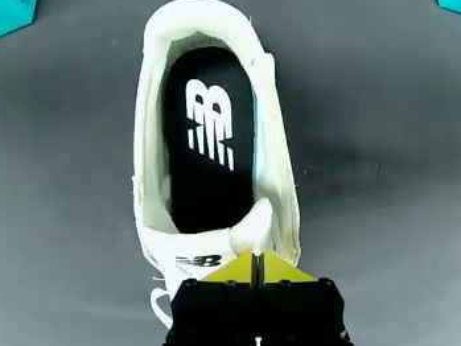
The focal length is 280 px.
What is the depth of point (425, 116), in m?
0.235
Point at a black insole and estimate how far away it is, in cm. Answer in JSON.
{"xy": [208, 95], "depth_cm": 17.1}
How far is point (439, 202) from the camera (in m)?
0.250
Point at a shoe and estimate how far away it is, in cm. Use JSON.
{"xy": [214, 182], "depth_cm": 18.1}
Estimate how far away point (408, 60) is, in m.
0.226
